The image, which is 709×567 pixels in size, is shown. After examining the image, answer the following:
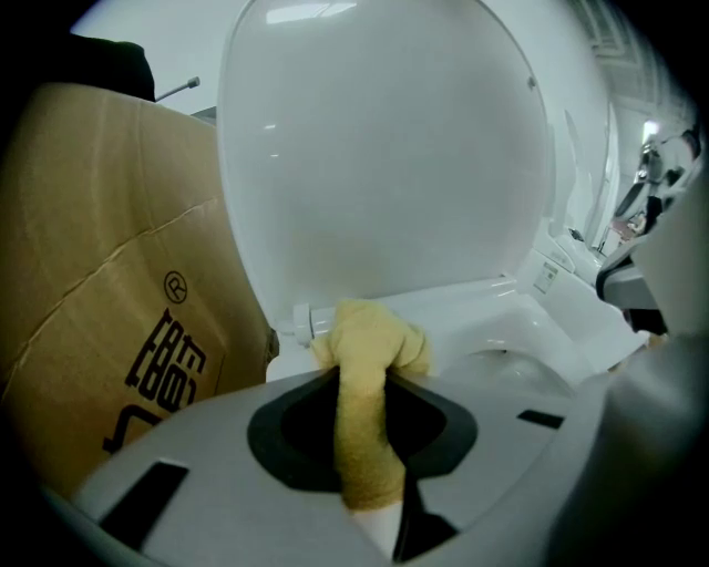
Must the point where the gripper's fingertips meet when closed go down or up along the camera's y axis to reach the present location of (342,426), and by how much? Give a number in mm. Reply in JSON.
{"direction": "down", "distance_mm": 23}

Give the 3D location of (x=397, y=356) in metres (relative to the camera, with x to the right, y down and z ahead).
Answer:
(0.027, 0.046, 0.101)

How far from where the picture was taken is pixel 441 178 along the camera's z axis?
0.114m

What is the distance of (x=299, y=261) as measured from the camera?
0.123m

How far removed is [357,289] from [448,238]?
3.94 inches

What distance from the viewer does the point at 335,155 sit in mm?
90

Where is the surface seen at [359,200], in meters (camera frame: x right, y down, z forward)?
(0.003, -0.059, 0.110)

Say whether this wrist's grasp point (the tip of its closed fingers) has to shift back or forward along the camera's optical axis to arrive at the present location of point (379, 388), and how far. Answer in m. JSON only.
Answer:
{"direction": "back", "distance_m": 0.029}

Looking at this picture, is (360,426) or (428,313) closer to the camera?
(360,426)

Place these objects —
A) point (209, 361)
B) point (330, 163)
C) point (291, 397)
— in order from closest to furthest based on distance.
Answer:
1. point (291, 397)
2. point (330, 163)
3. point (209, 361)

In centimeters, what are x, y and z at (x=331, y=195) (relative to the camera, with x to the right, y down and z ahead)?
(-1.6, -6.0, 10.4)

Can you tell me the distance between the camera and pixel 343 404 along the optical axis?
0.252 feet

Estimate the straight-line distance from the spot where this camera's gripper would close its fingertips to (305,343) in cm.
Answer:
5.4

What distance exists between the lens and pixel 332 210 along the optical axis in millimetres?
109

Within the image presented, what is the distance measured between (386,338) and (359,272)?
62 mm

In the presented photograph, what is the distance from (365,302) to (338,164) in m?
0.095

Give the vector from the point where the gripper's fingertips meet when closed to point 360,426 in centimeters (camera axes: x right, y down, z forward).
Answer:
(-0.5, 2.2, -3.7)

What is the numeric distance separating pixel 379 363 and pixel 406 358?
25 mm

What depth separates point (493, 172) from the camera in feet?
0.386

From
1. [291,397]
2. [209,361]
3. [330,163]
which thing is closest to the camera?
[291,397]

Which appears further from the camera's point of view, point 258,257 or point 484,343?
point 484,343

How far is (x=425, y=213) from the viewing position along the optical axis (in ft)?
0.416

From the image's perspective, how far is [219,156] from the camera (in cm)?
6.8

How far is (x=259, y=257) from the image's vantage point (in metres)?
0.110

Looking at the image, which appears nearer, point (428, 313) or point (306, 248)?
point (306, 248)

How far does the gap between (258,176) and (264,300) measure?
0.093 meters

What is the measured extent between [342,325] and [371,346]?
2.4cm
